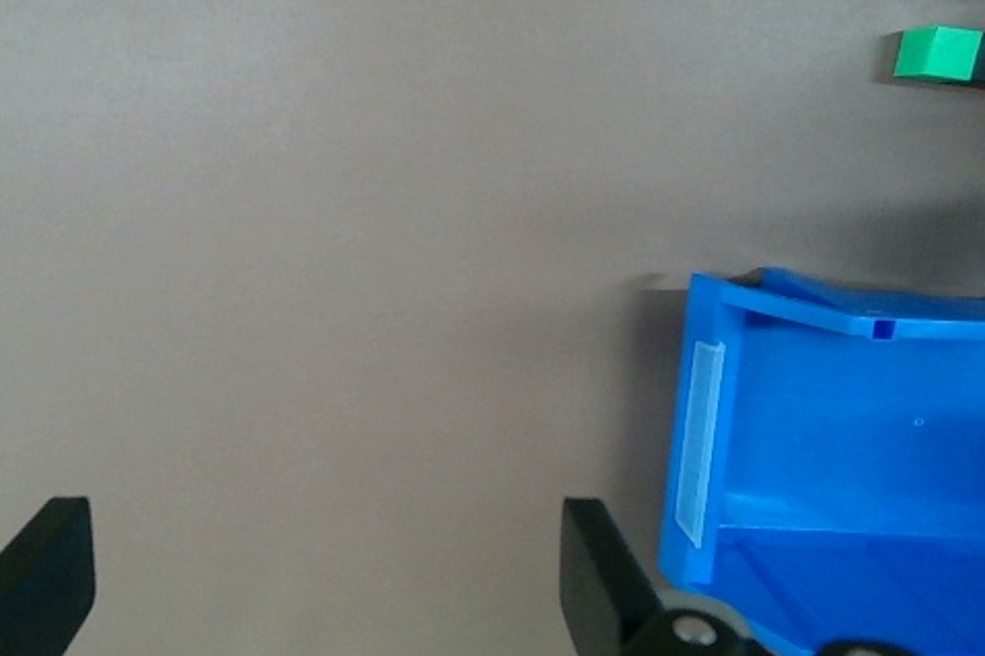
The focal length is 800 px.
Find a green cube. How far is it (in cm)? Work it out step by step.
Pixel: (932, 54)
Edge pixels: (936, 80), (940, 28)
Size in the image = √((940 − 936)² + (80 − 28)²) = 52 px
Real size ≈ 3.5 cm
Depth = focal length × real size / size in the image = 800 × 3.5 / 52 = 53.8 cm
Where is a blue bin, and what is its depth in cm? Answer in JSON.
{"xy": [850, 496], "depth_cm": 65.2}
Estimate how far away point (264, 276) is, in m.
0.636
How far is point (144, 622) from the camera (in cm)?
69.2
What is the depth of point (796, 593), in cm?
58.3
